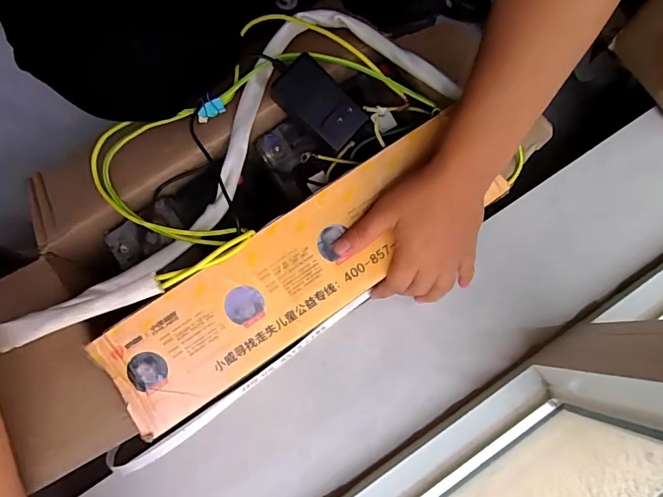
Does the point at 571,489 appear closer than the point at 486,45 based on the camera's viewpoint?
No

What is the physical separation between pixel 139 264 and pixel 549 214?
0.435m

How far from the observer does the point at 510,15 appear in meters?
0.300

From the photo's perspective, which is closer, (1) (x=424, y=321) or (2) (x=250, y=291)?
(2) (x=250, y=291)

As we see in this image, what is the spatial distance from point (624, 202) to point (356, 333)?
13.07 inches

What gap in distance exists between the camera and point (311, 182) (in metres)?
0.411

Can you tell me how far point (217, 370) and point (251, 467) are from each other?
0.126 m

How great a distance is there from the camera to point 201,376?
35.4 cm

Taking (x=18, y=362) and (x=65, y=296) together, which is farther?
(x=65, y=296)

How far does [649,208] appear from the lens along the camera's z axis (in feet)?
1.533

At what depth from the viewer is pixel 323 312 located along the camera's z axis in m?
0.371

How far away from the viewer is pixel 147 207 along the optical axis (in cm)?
40.4

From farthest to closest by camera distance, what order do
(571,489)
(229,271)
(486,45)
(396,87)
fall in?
(571,489), (396,87), (229,271), (486,45)

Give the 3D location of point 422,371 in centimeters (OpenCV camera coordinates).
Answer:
(9.2, 12.4, 42.9)

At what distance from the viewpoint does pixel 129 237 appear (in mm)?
404

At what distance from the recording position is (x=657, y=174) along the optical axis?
47.2 centimetres

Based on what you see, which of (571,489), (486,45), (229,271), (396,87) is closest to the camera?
(486,45)

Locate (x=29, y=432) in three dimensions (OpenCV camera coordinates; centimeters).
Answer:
(-22.3, 13.7, 31.4)

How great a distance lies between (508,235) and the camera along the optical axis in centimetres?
48.2

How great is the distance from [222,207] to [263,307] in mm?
105

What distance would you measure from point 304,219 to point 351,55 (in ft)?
0.563

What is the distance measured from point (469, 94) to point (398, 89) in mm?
100

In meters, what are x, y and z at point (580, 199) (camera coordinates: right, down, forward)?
(0.279, -0.055, 0.475)
